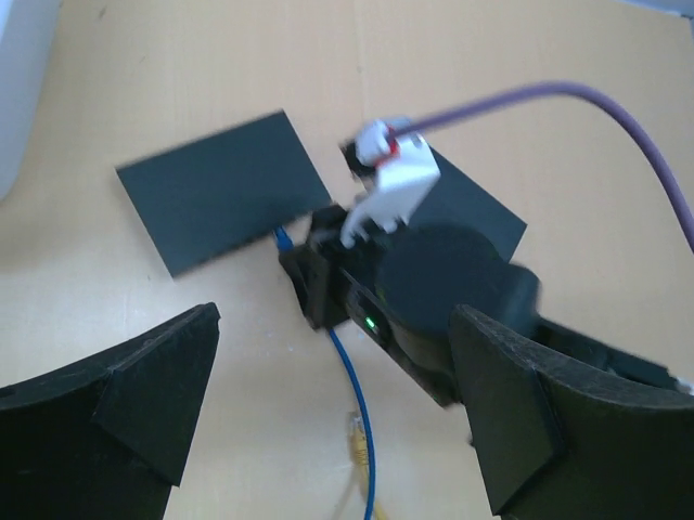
how far is the yellow plug away from the gripper tips
Measure in millimetres. Answer in a sentence.
Answer:
It measures 285 millimeters.
